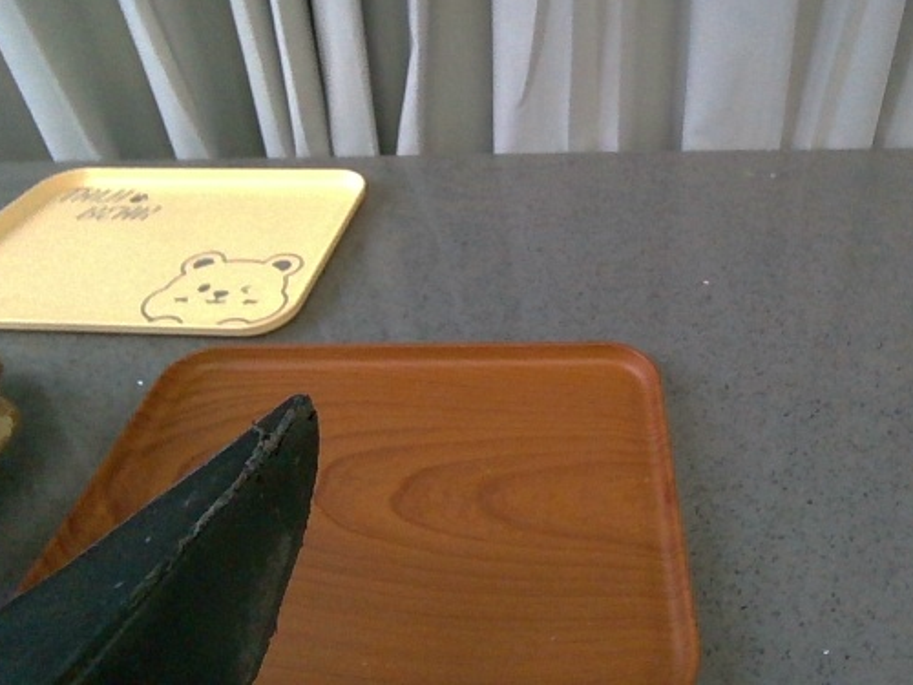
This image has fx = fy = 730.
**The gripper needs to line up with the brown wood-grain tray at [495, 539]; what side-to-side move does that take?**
4.0 cm left

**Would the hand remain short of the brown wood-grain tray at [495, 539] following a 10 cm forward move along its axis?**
yes

